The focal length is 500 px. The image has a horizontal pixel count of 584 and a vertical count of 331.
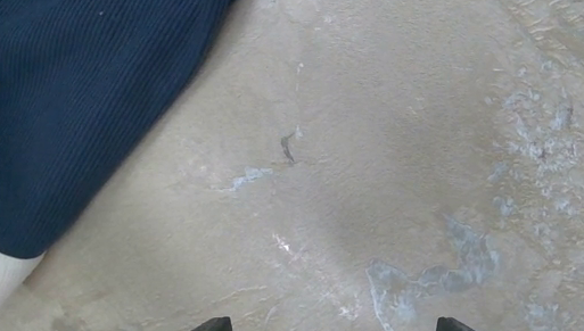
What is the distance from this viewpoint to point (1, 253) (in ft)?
0.761

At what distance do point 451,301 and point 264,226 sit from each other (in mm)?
88

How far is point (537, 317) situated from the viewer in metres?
0.191

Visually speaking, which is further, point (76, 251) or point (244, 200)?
point (76, 251)

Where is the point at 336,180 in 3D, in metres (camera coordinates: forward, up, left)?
(0.212, -0.007, -0.019)

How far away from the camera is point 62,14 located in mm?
225

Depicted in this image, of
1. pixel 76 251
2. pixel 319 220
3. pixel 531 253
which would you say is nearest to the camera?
pixel 531 253

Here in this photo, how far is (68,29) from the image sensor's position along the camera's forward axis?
22.4cm

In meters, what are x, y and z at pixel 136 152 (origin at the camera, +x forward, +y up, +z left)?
(0.238, 0.005, 0.071)

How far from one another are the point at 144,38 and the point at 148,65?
0.42 inches

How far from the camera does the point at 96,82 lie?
0.219 metres

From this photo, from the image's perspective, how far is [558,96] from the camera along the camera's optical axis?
184 mm

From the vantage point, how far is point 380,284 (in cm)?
20.9

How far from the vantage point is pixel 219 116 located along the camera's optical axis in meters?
0.225

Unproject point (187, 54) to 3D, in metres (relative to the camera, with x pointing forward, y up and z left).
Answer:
(0.215, 0.046, 0.043)

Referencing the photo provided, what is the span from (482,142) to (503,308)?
70mm

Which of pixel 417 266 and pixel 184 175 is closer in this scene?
pixel 417 266

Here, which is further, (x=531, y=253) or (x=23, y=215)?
(x=23, y=215)

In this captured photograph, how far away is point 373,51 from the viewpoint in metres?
0.204

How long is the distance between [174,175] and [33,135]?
0.063m

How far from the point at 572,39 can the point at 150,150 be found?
184 mm

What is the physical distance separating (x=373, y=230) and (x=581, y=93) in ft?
0.321

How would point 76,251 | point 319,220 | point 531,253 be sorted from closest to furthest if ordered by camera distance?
point 531,253
point 319,220
point 76,251
